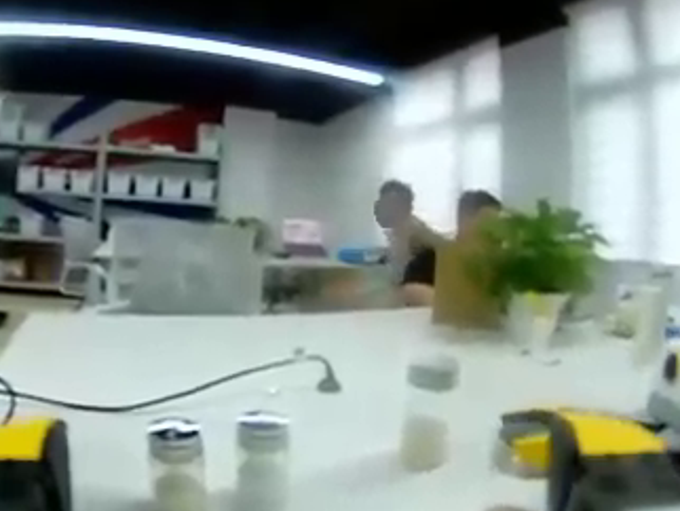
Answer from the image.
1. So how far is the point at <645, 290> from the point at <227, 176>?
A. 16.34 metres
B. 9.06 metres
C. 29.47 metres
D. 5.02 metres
D. 5.02 metres
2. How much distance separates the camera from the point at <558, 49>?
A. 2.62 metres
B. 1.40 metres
A. 2.62 metres
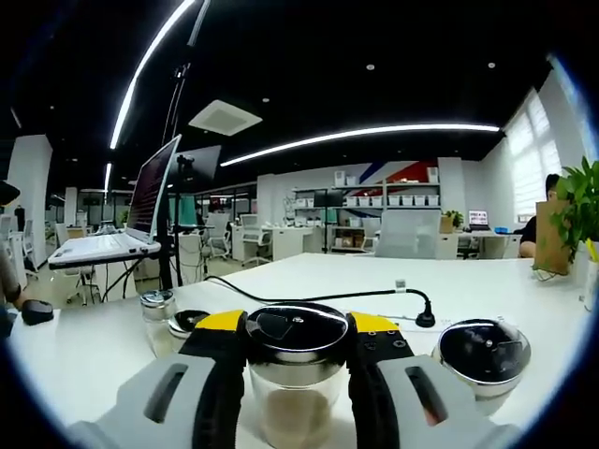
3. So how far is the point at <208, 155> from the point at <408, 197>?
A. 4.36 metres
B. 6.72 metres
A. 4.36 metres
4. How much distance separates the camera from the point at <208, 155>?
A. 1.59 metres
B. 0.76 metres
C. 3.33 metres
A. 1.59 metres
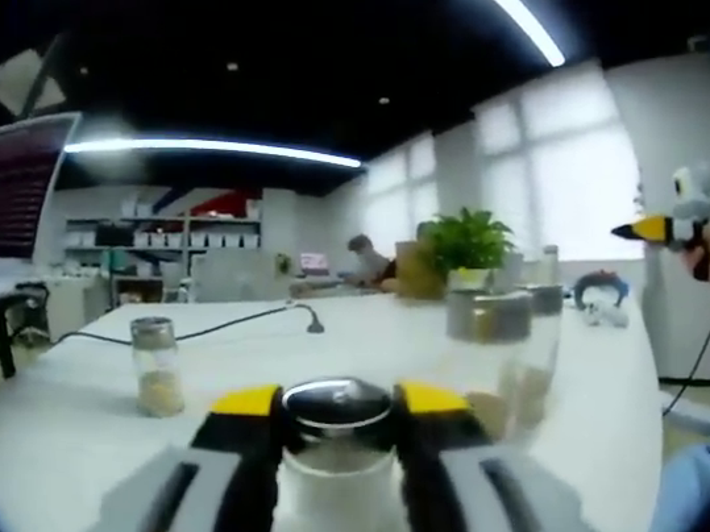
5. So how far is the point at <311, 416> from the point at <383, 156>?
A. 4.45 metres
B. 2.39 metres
A. 4.45 metres
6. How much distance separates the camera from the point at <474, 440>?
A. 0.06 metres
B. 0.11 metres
A. 0.06 metres
